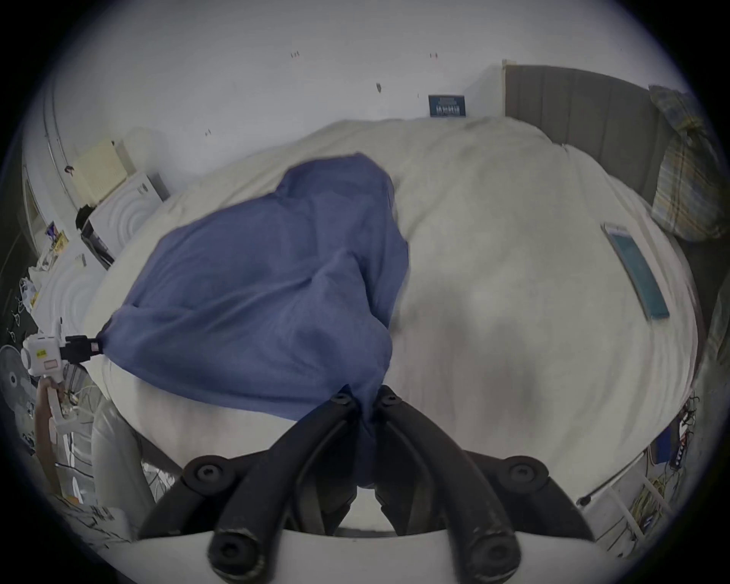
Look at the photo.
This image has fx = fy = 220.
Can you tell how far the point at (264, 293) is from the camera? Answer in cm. 20
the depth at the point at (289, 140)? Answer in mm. 909
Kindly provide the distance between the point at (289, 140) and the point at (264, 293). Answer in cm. 110
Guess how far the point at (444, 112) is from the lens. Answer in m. 0.75
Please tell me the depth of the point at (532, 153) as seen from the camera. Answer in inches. 13
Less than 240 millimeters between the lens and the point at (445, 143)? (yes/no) No.
